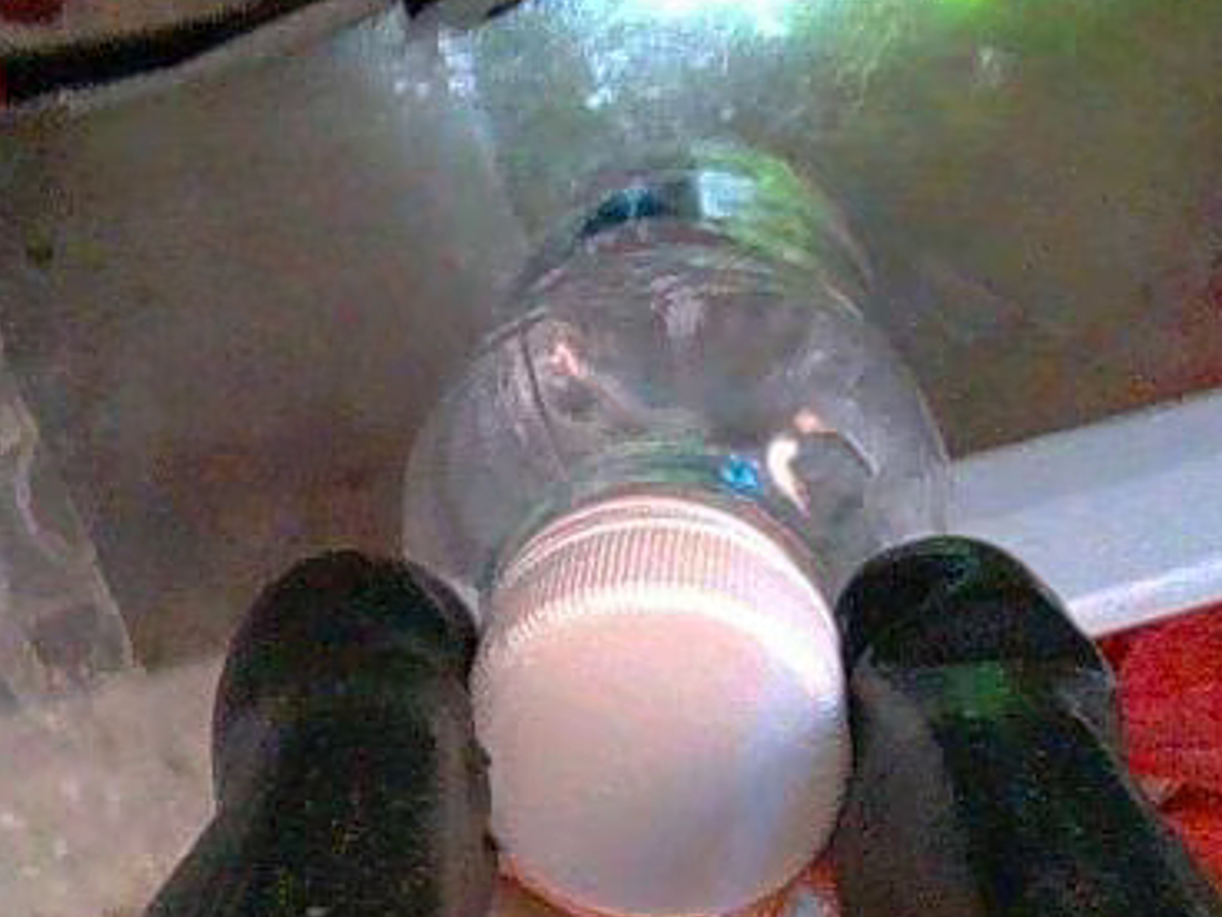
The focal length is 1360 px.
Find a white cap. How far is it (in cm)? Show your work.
Pixel: (659, 689)
Edges: (662, 496), (662, 915)
Size in the image = 915 − 496 = 419 px
Actual size ≈ 2.9 cm
Depth = focal length × actual size / size in the image = 1360 × 2.9 / 419 = 9.4 cm
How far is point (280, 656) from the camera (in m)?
0.082
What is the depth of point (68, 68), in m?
0.364
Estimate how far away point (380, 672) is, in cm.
8.0
